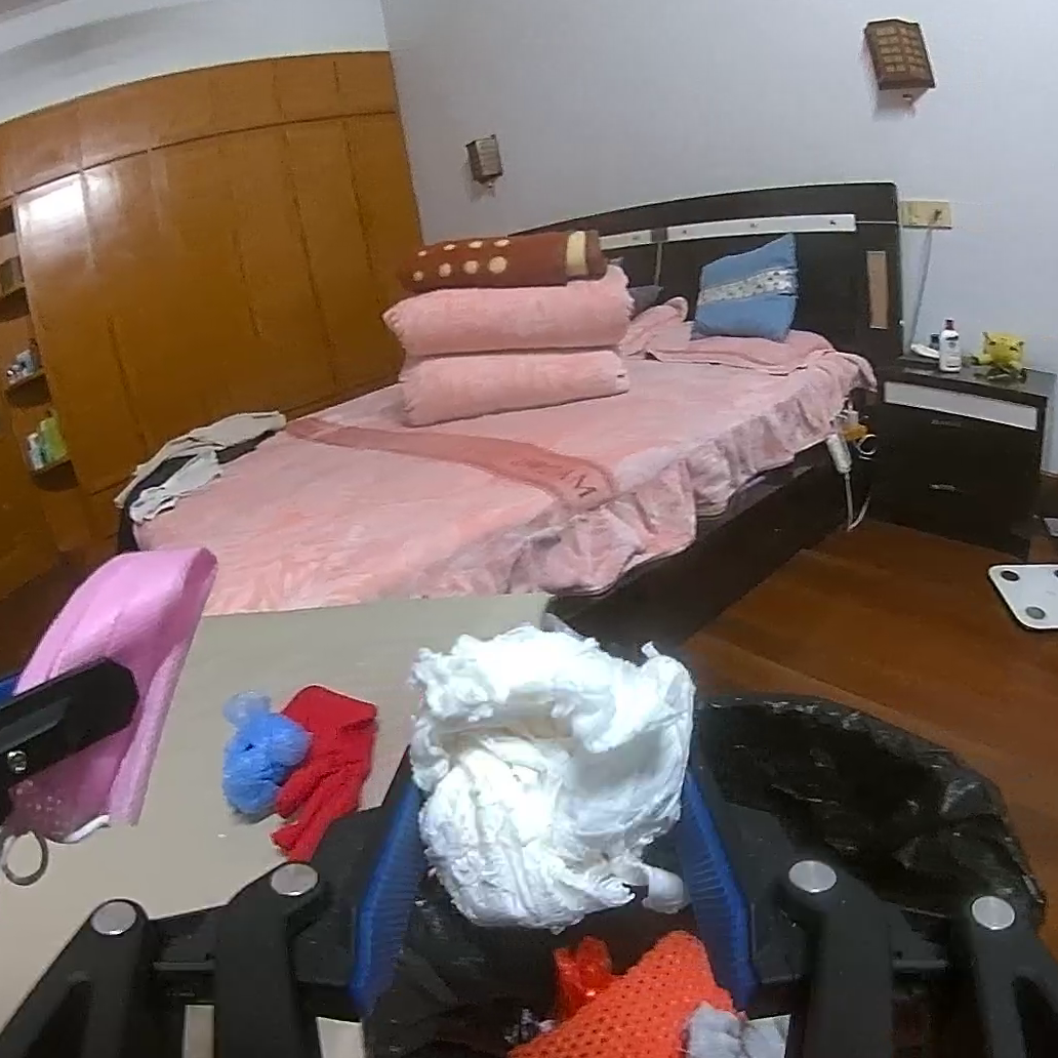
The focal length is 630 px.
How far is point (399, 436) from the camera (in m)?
1.53
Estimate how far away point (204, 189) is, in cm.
243.5
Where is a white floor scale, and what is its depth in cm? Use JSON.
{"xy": [1048, 594], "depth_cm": 121.0}
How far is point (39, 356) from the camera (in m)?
2.23
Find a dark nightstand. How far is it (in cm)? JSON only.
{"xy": [962, 442], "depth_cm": 139.3}
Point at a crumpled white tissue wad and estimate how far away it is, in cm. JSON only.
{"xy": [552, 770], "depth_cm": 9.9}
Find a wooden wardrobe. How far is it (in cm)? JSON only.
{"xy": [194, 308], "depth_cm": 266.4}
